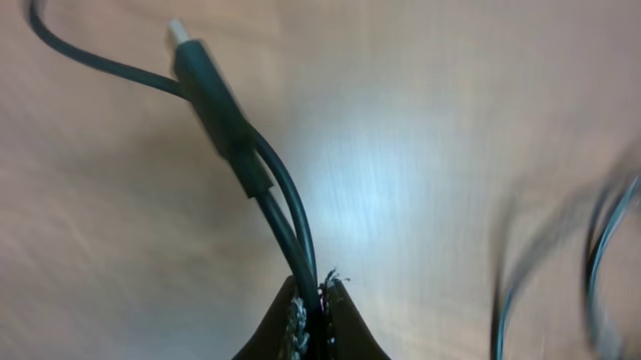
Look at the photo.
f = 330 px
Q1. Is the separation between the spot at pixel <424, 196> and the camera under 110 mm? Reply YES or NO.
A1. NO.

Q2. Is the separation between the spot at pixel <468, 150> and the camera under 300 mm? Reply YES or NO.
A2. YES.

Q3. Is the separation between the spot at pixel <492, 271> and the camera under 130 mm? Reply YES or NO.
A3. NO.

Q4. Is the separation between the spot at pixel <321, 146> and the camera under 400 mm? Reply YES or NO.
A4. YES.

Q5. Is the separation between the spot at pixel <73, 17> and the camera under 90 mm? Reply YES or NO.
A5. NO.

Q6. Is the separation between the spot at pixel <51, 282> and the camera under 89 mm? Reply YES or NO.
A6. NO.

